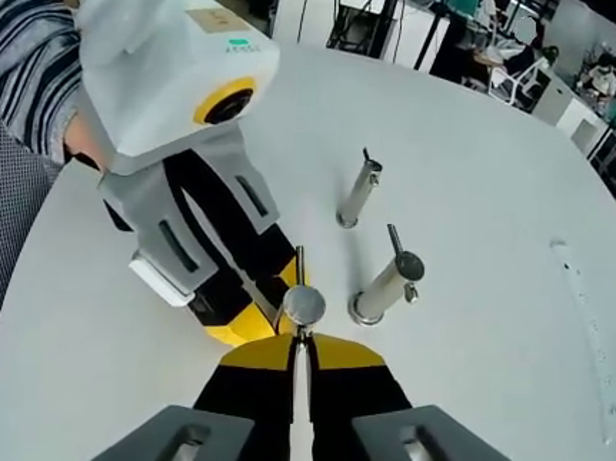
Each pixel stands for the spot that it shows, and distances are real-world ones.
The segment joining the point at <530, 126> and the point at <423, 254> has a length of 25 inches.
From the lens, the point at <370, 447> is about 2 inches away.
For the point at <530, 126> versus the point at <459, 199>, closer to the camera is the point at <459, 199>.
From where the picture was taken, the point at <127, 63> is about 3 inches away.
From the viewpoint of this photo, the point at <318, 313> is 5 inches away.
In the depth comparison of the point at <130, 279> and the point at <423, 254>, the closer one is the point at <130, 279>.
